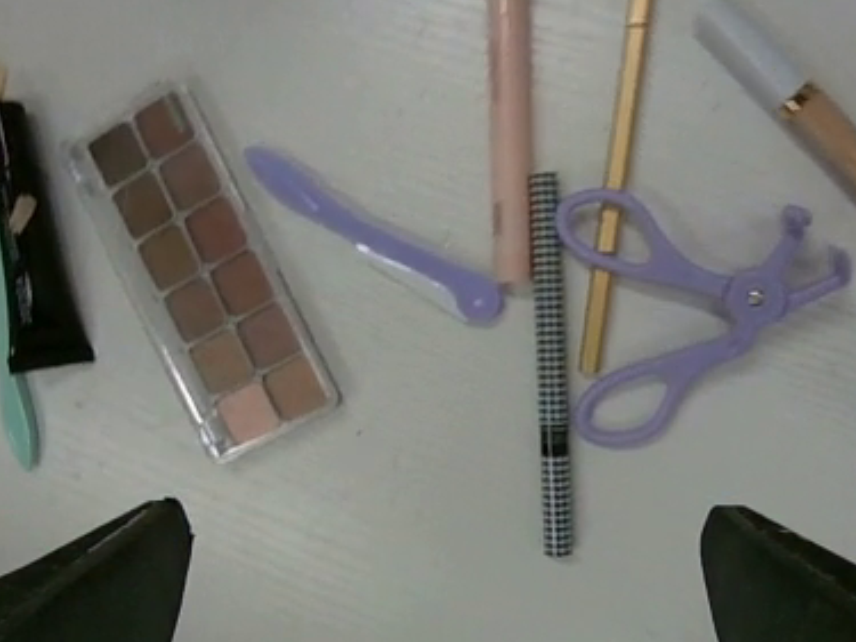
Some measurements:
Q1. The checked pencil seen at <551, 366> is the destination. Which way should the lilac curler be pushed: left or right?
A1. left

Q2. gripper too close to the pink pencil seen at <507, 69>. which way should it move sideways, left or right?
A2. left

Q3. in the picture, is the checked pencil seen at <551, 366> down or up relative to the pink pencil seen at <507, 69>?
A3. down

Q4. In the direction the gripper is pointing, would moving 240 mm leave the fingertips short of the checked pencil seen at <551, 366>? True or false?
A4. false

